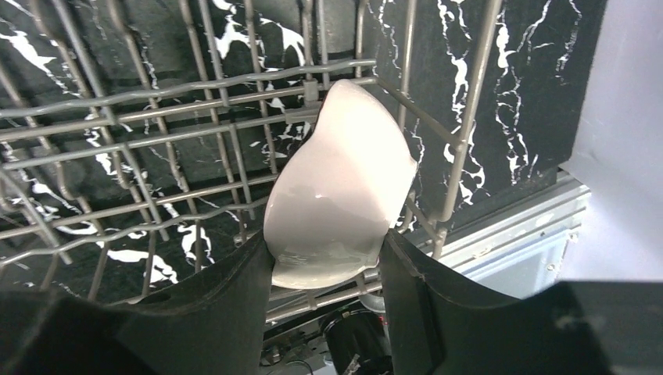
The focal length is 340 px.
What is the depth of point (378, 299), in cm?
36.2
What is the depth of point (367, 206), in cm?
12.8
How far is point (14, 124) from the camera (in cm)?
17.0
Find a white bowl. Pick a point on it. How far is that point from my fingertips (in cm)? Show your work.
Where the fingertips would meet: pixel (327, 234), depth: about 14.9 cm
White bowl: pixel (342, 187), depth: about 12.2 cm
Ahead = object depth - fingertip depth = 12.2 - 14.9 = -2.7 cm
Right of the fingertips: about 0.5 cm
Down from the fingertips: about -2.0 cm
Total distance = sqrt(ahead^2 + right^2 + down^2) = sqrt((-2.7)^2 + 0.5^2 + (-2.0)^2) = 3.4 cm
